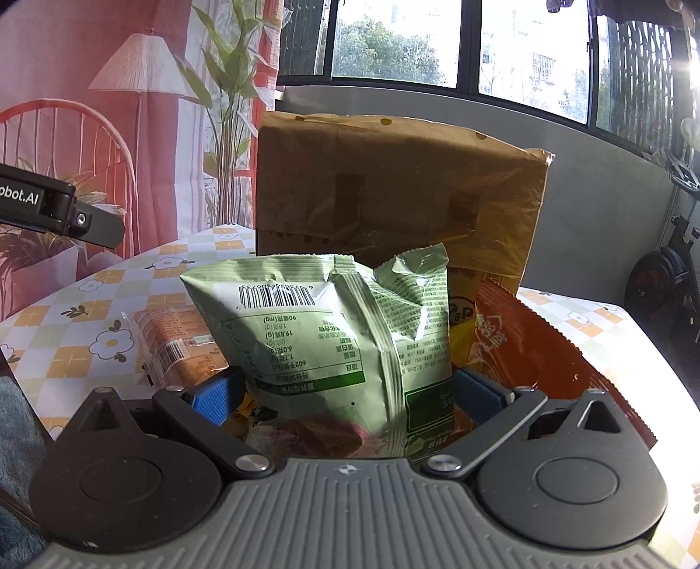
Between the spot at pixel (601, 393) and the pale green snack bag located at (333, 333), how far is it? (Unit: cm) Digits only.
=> 9.6
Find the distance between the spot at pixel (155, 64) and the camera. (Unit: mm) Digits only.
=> 432
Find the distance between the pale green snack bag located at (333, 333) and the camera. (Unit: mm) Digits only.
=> 122
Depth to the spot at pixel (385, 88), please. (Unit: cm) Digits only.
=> 134.6
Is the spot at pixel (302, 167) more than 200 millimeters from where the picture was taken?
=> Yes
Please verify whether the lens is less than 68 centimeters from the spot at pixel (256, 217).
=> Yes
